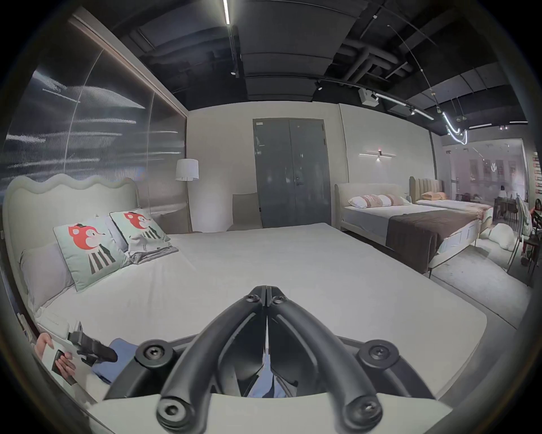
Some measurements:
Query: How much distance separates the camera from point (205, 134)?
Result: around 2.73 m
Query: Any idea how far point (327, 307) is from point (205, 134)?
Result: around 3.35 m
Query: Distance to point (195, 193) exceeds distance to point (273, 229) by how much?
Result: around 1.45 m
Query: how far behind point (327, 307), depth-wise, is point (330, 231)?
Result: around 0.81 m
